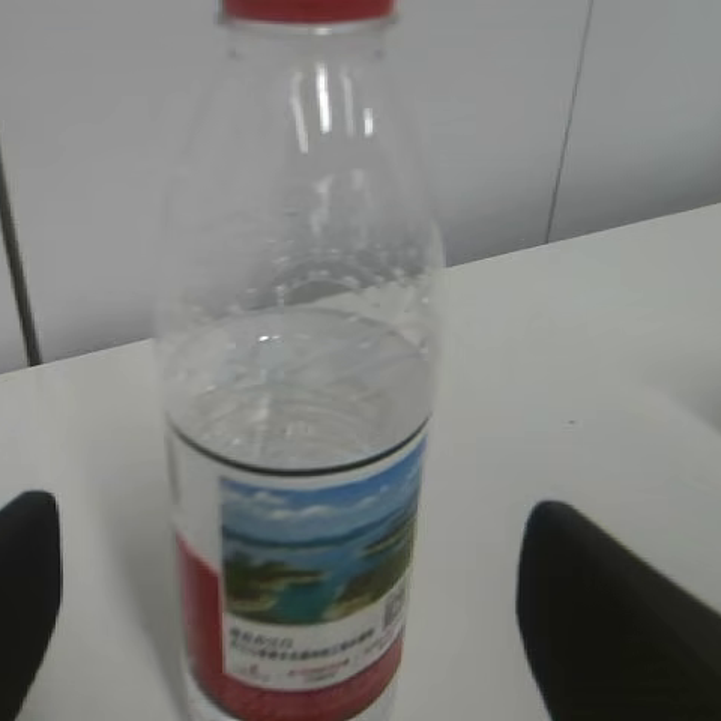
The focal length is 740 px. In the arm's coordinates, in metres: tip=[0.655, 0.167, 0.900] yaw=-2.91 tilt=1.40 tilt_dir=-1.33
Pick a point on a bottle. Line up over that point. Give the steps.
Bottle: pixel (298, 374)
Where the gripper would land: below the picture
Offset right in the picture ≈ 0.000 m
Offset up in the picture ≈ 0.034 m
Picture right, in the arm's axes = (cos(yaw), sin(yaw)) = (cos(-2.91), sin(-2.91)) = (-0.973, -0.230)
Picture up, in the arm's axes = (-sin(yaw), cos(yaw)) = (0.230, -0.973)
Move = offset right × picture right + offset up × picture up = 0.000 × (-0.973, -0.230) + 0.034 × (0.230, -0.973) = (0.008, -0.033) m
Goal = tip + move = (0.655, 0.167) + (0.008, -0.033) = (0.663, 0.134) m
Length of the move = √(0.008² + (-0.033)²) = 0.034 m
Already lined up (within 0.02 m)? 0.034 ≥ 0.02, so no
